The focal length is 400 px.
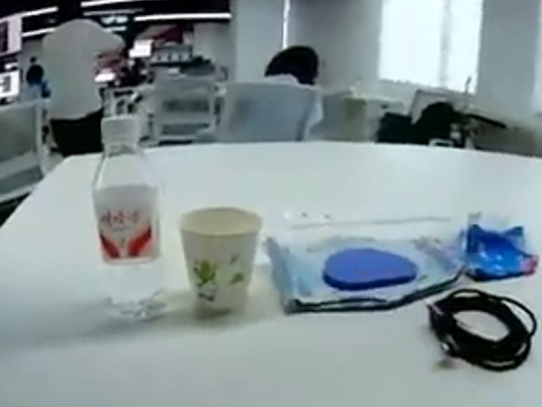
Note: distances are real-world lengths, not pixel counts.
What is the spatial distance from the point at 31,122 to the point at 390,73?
148.09 inches

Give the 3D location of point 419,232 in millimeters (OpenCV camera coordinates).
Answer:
(214, 38, 554)

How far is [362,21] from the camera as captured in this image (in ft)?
15.71

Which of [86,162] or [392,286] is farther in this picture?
[86,162]

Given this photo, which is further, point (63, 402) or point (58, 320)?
point (58, 320)

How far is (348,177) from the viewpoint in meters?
0.82

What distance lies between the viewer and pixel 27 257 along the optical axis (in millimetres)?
447

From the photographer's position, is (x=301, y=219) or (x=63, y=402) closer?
(x=63, y=402)

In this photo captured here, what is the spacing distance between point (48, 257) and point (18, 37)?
304.7cm

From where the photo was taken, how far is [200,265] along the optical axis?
338 millimetres

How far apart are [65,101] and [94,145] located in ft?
1.25

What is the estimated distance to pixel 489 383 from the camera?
26.6 cm

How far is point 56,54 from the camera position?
2.33 metres

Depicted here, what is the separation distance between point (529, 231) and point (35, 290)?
0.74 metres

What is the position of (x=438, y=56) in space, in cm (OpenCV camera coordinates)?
(162.0, -149.6, 355.1)

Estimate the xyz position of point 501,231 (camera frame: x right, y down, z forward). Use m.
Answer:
(0.314, 0.027, 0.488)

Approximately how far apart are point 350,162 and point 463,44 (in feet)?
10.09

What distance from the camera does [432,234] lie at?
55.1 centimetres

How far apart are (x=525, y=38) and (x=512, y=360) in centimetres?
313.4

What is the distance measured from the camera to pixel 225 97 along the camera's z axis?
1.57 meters

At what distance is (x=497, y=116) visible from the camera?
2.75m

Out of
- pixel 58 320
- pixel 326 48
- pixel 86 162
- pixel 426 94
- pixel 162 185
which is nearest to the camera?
pixel 58 320

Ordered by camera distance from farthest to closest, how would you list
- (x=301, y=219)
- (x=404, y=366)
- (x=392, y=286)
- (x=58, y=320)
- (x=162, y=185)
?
(x=162, y=185)
(x=301, y=219)
(x=392, y=286)
(x=58, y=320)
(x=404, y=366)
